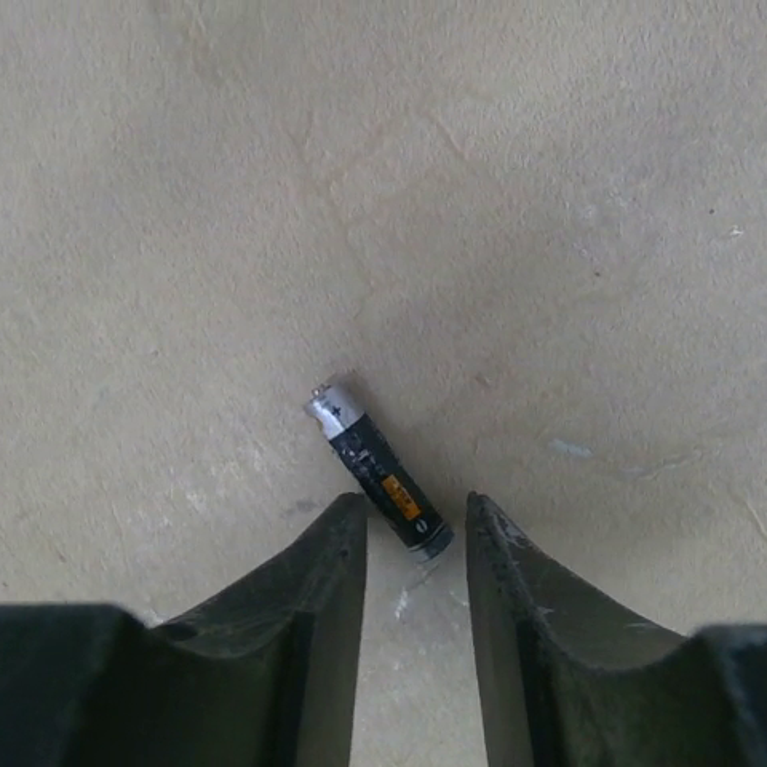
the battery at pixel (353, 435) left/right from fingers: left by 1.3cm
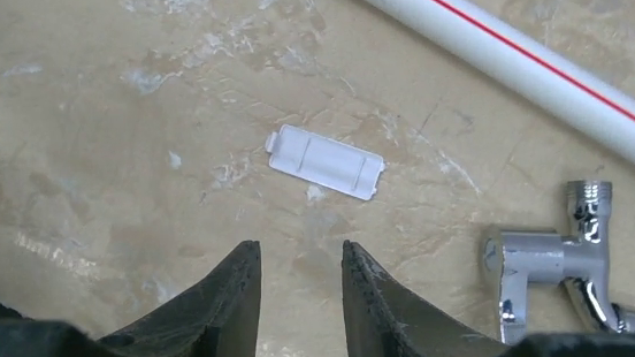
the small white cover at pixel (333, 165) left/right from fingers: right by 1.5cm
